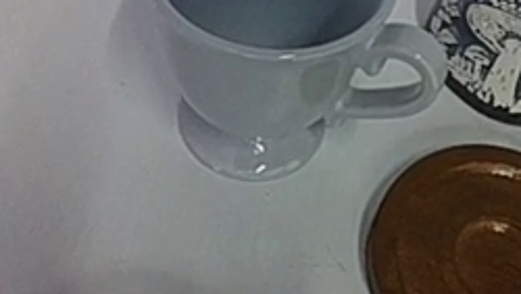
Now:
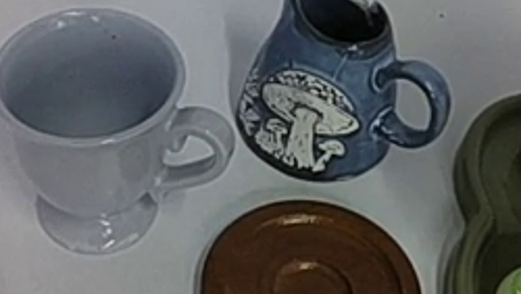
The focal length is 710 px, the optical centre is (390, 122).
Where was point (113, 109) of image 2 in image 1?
[296, 13]
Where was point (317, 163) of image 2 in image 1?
[517, 104]
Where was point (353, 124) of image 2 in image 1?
out of view
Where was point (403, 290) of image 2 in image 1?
out of view
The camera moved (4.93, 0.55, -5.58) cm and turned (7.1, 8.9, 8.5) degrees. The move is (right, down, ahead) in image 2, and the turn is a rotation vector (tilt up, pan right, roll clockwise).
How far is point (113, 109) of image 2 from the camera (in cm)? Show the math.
In image 1: (296, 13)
Lens distortion: too large to triangulate
Estimated depth ≈ 33.1 cm
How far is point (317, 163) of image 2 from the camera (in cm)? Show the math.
In image 1: (517, 104)
Lens distortion: small
Without the rotation = (517, 104) rotated by (-7.1, -8.9, -8.5) degrees = (408, 181)
Shift in x = 408 − 317 = 91 px
Pixels from centre = 408 − 390 = 18 px
Depth = (focal length × move right − pixels from centre × move ahead) / shift = (710 × 4.93 − 18 × (-5.58)) / 91 = (3500.3 − (-100.44)) / 91 = 3600.74 / 91 = 39.6 cm
